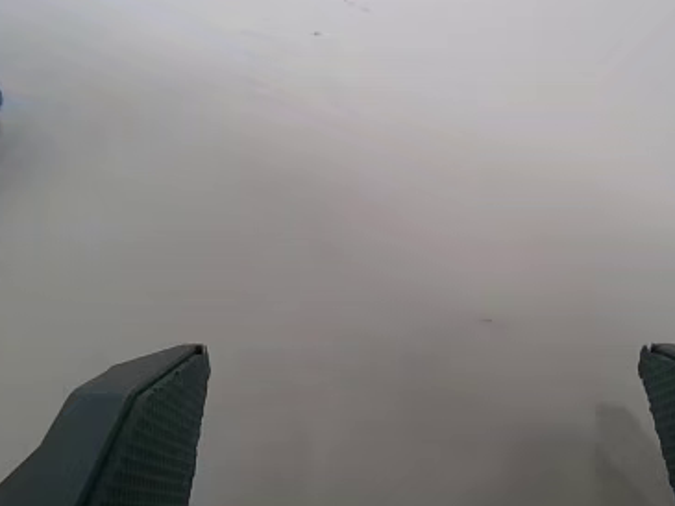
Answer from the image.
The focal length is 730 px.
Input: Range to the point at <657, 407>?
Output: 98 mm
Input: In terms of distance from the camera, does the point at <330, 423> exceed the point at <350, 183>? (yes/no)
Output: No
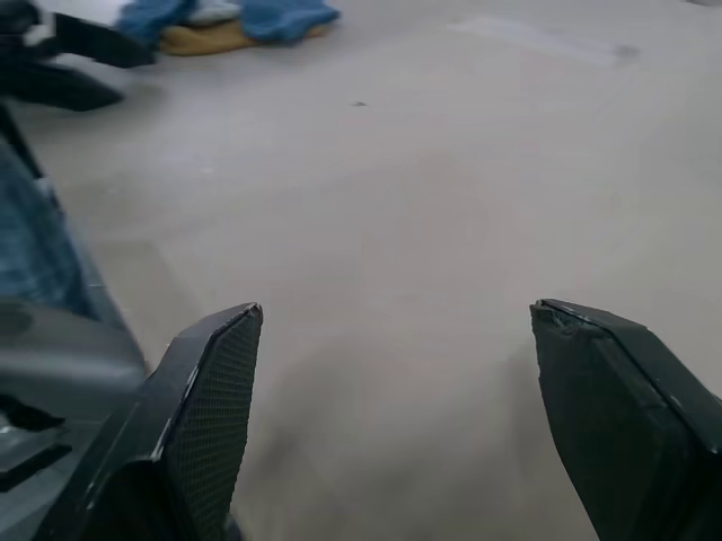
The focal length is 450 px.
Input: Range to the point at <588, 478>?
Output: 72 mm
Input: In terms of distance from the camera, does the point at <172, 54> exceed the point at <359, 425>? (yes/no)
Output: Yes
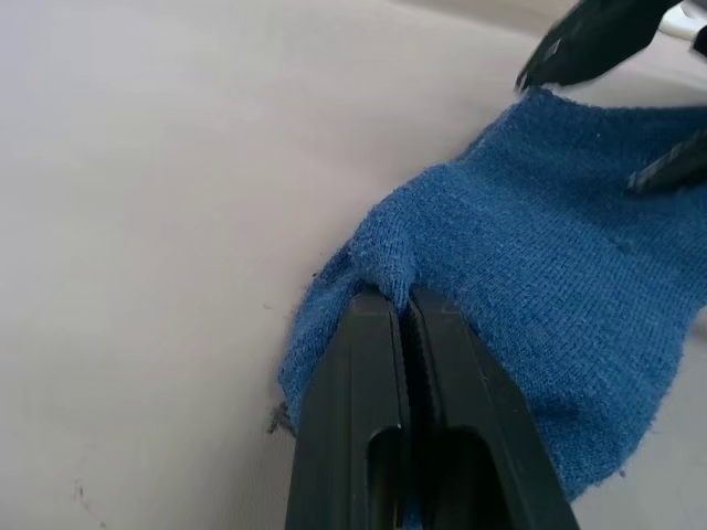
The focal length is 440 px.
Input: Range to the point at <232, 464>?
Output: 88 mm
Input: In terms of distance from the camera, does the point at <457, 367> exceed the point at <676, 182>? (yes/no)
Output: No
